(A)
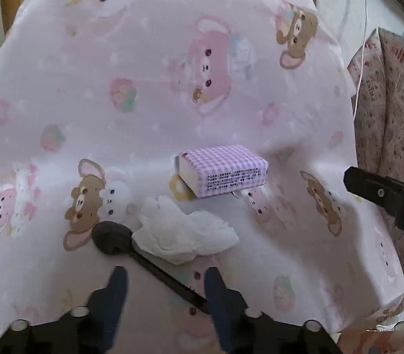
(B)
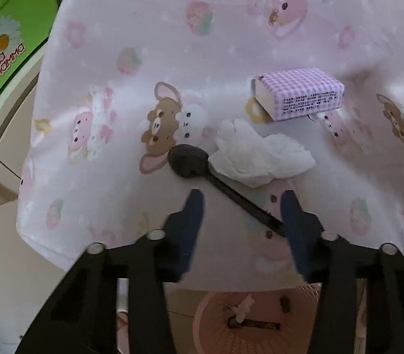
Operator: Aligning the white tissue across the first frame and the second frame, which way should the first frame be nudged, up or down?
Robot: Up
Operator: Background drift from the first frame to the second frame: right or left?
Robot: Right
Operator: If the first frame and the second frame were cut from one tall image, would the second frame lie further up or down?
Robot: Down
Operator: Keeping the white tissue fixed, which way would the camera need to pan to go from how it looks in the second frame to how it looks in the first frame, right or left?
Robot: Right
